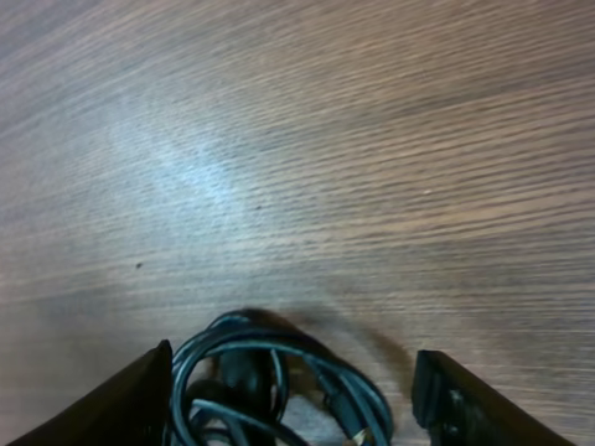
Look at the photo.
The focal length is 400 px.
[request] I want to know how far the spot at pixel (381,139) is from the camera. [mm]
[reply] 163 mm or so.
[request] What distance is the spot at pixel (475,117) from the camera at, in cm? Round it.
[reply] It's roughly 15 cm from the lens.
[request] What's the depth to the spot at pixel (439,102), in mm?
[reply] Its depth is about 154 mm.
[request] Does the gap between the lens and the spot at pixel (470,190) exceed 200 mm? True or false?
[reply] false
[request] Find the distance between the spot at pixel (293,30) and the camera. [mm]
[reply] I'd estimate 174 mm.
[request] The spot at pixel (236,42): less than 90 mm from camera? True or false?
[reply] false
